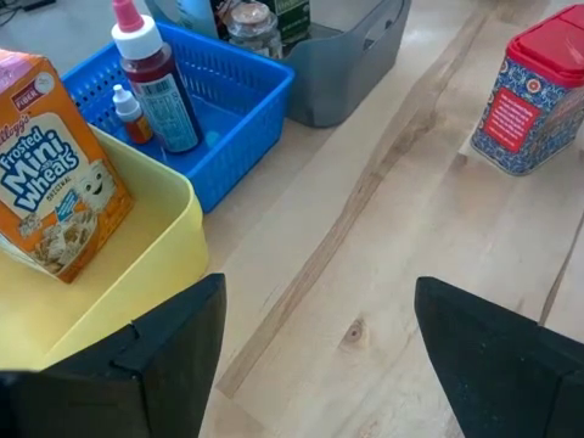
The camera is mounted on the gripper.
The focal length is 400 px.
Q: How far away does the spot at pixel x=514, y=349 sit from the point where this was shot (millimeters)? Reply in plain English.
A: The camera is separated from the spot at pixel x=514, y=349 by 68 millimeters.
Q: Which one is farther, camera-wise: the spot at pixel x=464, y=393 or the spot at pixel x=409, y=314? Reply in plain English.
A: Of the pair the spot at pixel x=464, y=393 and the spot at pixel x=409, y=314, the one farther out is the spot at pixel x=409, y=314.
Q: Is the spot at pixel x=430, y=253 more in the foreground than the spot at pixel x=312, y=139? (Y/N)
A: Y
Q: Is distance camera to the spot at pixel x=321, y=293 smaller than 410 millimeters? (Y/N)
A: Y
